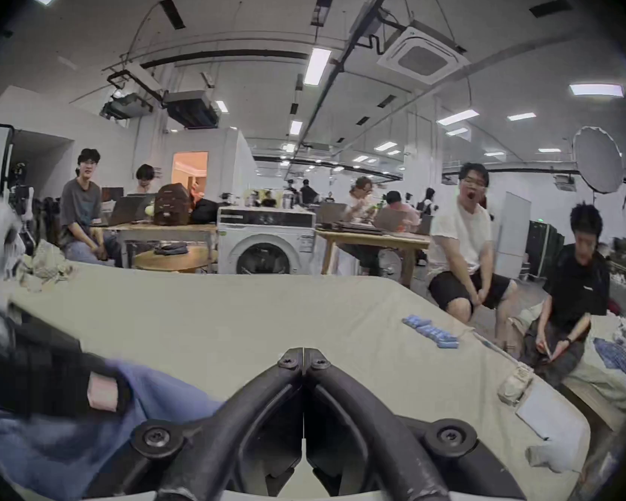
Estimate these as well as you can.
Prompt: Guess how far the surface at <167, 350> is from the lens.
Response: Approx. 34 cm

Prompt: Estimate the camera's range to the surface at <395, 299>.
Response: Approx. 76 cm

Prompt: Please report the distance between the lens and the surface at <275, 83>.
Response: Approx. 534 cm

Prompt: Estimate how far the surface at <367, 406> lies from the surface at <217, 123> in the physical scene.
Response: Approx. 695 cm

